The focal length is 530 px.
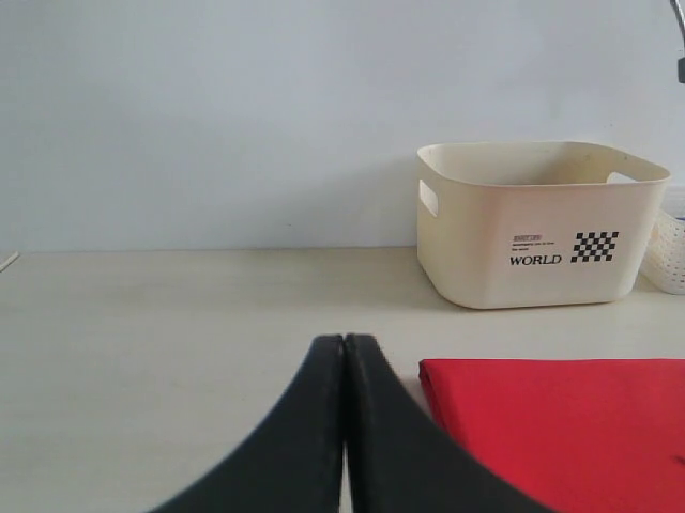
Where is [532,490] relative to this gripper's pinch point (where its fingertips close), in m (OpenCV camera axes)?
(0.115, 0.125, 0.205)

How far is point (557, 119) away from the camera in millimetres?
666

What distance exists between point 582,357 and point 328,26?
43.5 cm

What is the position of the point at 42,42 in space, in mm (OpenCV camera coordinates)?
(-330, -211, 588)

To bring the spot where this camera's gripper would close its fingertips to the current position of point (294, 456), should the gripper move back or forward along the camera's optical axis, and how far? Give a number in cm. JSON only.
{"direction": "back", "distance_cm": 4.9}

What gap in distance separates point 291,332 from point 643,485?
0.312 m

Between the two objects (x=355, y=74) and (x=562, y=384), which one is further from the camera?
(x=355, y=74)

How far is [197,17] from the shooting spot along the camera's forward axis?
23.09 inches

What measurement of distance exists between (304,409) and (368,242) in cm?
64.0

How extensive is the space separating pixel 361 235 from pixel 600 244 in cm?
29.6

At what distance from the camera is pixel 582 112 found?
66.4 centimetres

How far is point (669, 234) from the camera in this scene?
1.941 ft

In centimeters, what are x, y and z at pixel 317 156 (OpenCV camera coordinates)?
(-2.9, -9.6, 66.4)

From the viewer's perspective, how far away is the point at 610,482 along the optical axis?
351 millimetres

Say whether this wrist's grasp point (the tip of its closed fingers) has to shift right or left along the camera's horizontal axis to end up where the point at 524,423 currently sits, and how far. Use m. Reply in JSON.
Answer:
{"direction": "right", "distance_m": 0.135}

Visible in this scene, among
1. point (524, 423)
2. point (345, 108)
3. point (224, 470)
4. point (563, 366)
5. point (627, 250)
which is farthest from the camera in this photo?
point (345, 108)

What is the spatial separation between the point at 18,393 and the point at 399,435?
1.554 feet

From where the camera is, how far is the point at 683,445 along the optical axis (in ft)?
1.252

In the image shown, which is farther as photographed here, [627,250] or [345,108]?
[345,108]

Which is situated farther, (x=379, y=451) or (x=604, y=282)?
(x=604, y=282)

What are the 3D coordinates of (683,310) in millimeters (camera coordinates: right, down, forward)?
(370, 84, 575)

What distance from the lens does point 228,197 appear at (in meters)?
0.679

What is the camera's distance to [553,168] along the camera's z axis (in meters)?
0.682

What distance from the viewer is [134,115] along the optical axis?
62.8cm

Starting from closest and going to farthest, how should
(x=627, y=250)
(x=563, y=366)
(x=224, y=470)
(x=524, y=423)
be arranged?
(x=224, y=470) < (x=524, y=423) < (x=563, y=366) < (x=627, y=250)

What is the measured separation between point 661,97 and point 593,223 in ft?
0.841

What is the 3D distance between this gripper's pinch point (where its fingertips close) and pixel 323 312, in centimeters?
44.9
